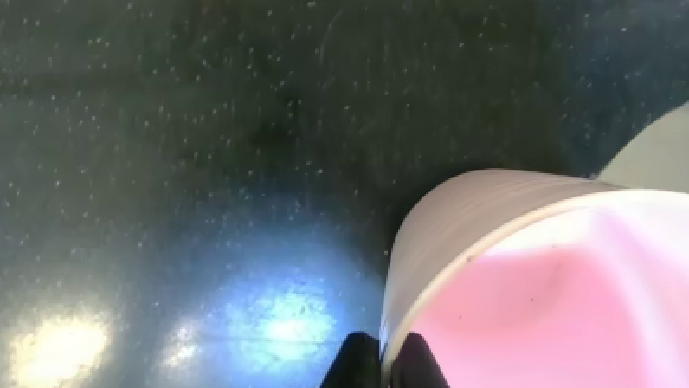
closest between the surface at <348, 219> and the surface at <42, 158>: the surface at <42, 158>
depth of the surface at <227, 47>: 15.1cm
the surface at <563, 324> distance to camera: 16.1cm
the surface at <674, 338> depth: 13.5cm
line length the surface at <563, 324> to the surface at <215, 245>: 10.3cm
lens-to-surface at <180, 25> distance: 14.7cm
